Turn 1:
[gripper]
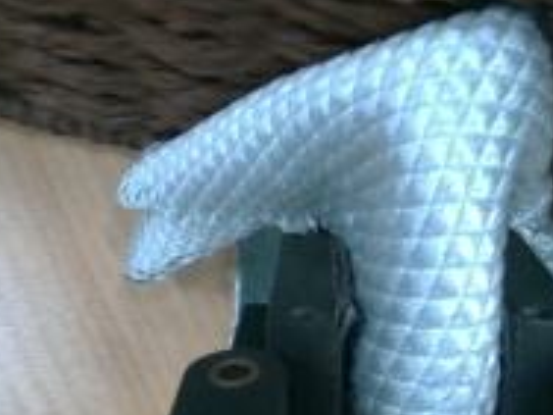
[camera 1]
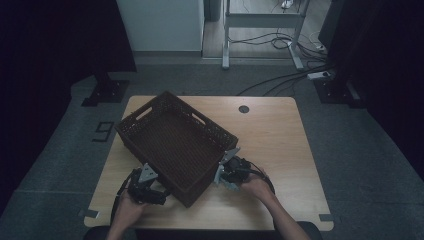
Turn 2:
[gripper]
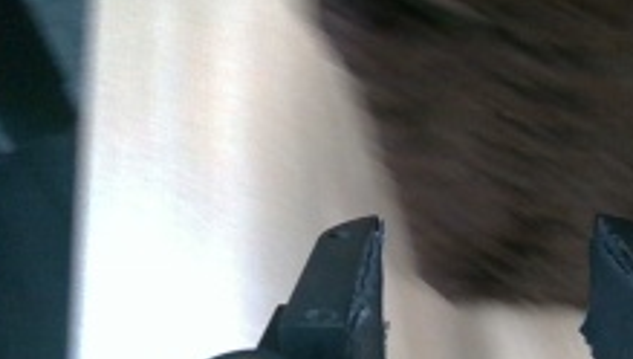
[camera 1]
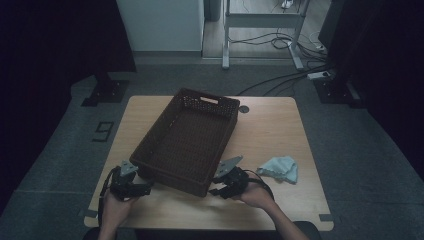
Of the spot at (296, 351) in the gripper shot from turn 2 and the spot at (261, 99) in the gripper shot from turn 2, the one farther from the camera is the spot at (261, 99) in the gripper shot from turn 2.
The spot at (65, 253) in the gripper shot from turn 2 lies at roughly 0.298 m from the camera.
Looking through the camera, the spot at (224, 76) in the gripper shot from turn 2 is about 0.225 m away.
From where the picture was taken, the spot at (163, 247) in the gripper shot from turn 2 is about 0.195 m away.
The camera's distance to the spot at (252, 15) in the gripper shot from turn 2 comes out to 0.236 m.
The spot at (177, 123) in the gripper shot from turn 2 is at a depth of 0.218 m.
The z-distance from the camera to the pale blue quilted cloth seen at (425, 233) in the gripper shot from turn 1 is 0.070 m.
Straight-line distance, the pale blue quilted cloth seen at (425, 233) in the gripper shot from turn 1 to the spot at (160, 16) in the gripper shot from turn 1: 0.047 m.
